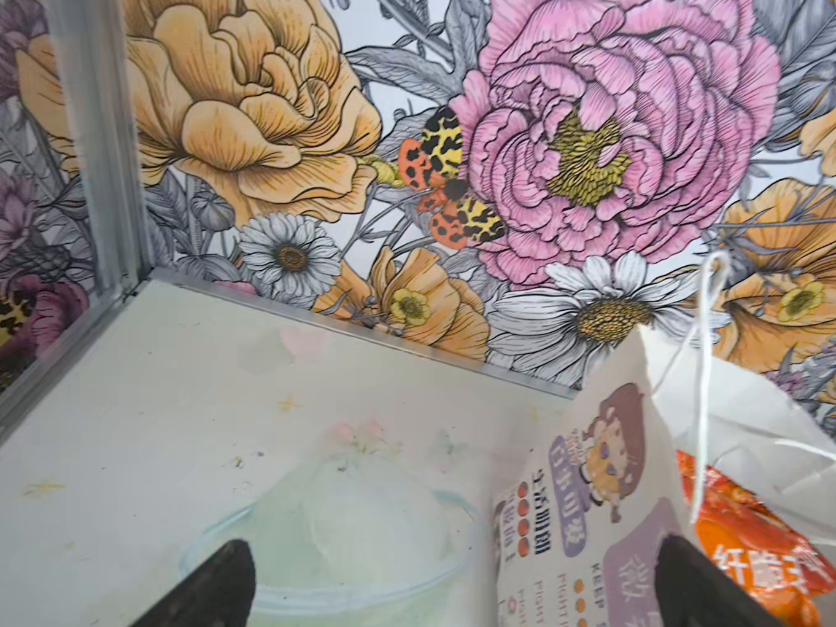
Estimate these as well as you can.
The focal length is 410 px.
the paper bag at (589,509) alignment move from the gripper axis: Right by 9.5 centimeters / down by 15.0 centimeters.
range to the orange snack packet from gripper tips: 21.1 centimeters.
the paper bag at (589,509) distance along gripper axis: 14.5 centimeters.
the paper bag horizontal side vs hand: Right.
